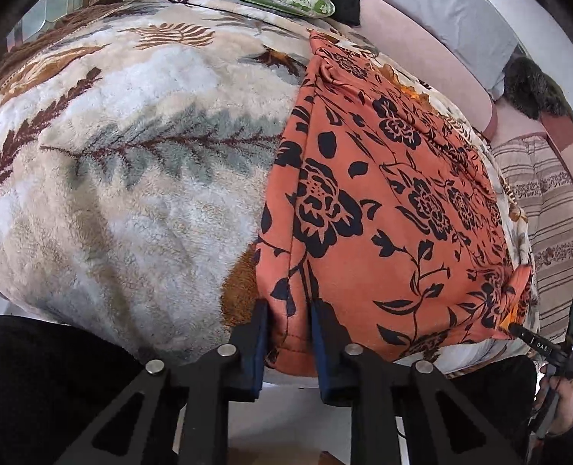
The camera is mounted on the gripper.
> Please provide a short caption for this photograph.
Robot gripper at a bedside
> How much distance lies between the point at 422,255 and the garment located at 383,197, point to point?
5.8 centimetres
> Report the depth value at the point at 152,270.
10.4 centimetres
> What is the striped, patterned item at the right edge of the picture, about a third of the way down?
A grey patterned cushion or fabric
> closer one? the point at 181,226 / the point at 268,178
The point at 181,226
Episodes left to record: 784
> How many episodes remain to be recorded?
784 episodes
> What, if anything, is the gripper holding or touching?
The gripper appears to be touching or grasping the edge of an orange fabric with a black floral pattern.
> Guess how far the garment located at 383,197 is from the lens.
17.4 centimetres
